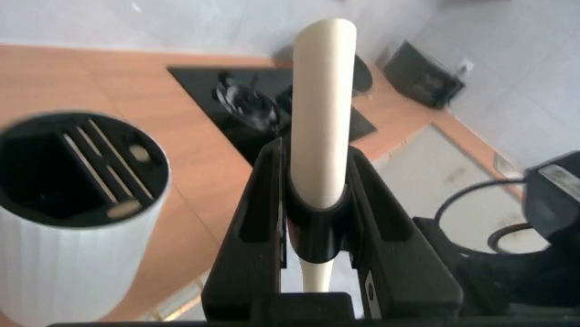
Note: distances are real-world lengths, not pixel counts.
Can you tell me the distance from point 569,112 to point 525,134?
211 mm

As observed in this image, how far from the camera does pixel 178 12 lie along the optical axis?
77.1cm

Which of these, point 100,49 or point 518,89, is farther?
point 518,89

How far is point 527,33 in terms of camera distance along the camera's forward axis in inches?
66.16

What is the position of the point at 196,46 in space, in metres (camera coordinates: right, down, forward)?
(-0.282, -0.352, 0.892)

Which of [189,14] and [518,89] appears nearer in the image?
[189,14]

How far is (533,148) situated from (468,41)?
753 mm

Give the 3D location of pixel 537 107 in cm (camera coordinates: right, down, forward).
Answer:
(141.6, -31.9, 167.2)

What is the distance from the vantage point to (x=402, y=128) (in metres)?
1.412

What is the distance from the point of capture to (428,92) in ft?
6.096

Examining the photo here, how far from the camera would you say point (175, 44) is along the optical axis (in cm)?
83.5

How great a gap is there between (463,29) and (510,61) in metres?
0.341

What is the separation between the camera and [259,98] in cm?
90.7

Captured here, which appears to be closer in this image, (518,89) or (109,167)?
(109,167)

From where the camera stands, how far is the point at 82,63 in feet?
2.026

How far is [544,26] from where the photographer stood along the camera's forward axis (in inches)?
64.19

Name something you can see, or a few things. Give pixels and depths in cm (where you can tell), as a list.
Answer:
- black hob [196,76]: 81.5 cm
- knife [324,99]

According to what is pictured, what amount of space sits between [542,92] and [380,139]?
1223 millimetres
